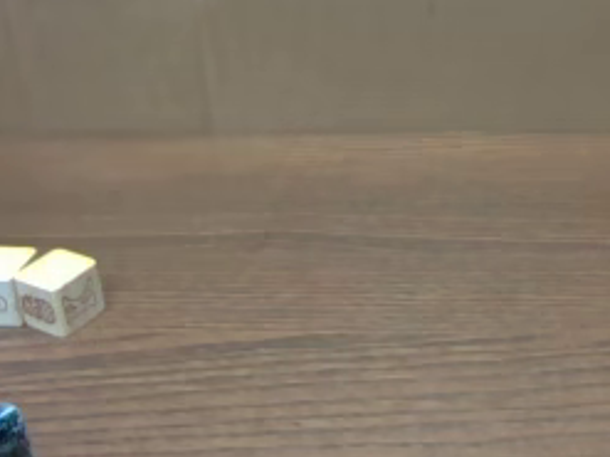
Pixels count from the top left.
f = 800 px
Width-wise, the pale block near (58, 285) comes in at 3.9 centimeters.
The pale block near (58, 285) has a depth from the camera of 39.7 centimeters.
